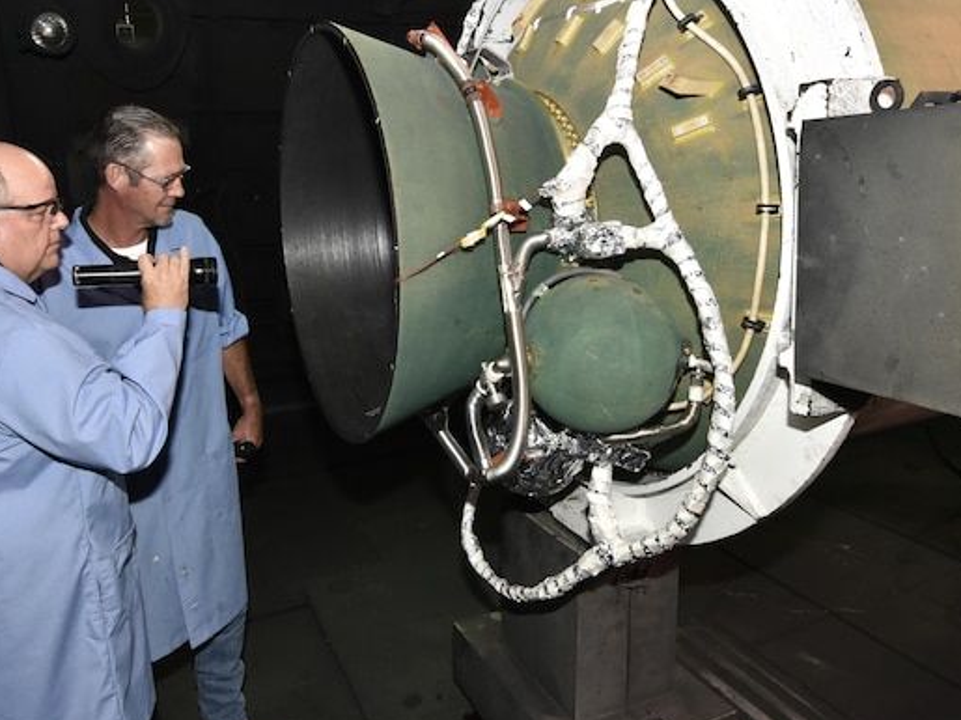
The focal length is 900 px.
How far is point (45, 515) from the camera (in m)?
1.778
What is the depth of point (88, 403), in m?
1.684
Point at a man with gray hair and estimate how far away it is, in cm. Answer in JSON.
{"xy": [196, 429], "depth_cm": 234.0}
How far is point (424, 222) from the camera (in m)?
1.530
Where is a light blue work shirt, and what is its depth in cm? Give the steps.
Location: (193, 452)
Opposite edges: (155, 232), (208, 635)
Apparent size = √((208 − 155)² + (635 − 232)²) = 406 px
True size ≈ 105.1 cm
Depth = focal length × true size ÷ apparent size = 900 × 105.1 ÷ 406 = 233.0 cm
